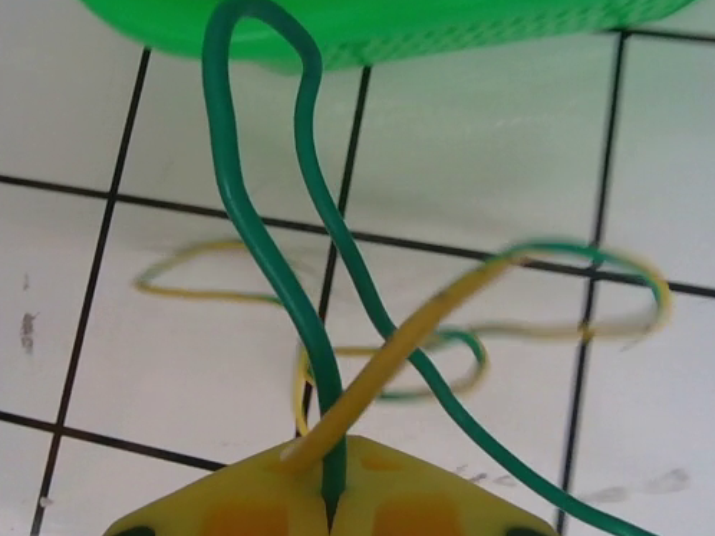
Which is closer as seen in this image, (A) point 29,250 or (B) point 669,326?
(B) point 669,326

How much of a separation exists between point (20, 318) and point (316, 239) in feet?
0.435

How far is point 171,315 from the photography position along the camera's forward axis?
0.757 feet

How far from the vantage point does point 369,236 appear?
22.9 centimetres

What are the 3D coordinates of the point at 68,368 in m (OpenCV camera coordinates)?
(-0.121, 0.042, 0.231)

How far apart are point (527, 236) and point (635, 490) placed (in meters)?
0.099

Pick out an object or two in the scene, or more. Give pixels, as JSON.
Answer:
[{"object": "yellow cable", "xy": [418, 334]}, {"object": "green cable", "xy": [241, 183]}]

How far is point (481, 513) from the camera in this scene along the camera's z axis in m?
0.068

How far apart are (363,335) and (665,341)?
111mm

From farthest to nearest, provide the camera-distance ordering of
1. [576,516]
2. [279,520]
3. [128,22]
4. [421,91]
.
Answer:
[421,91], [576,516], [128,22], [279,520]

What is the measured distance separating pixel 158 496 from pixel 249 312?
0.266ft

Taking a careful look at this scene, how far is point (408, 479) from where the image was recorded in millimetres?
77

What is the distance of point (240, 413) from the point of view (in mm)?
224

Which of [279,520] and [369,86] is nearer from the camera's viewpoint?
[279,520]

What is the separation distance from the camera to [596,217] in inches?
8.81

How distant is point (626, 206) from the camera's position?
8.80 inches

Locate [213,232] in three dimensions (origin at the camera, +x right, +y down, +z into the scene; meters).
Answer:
(-0.060, -0.015, 0.234)

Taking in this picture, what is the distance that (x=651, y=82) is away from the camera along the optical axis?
22.9 centimetres
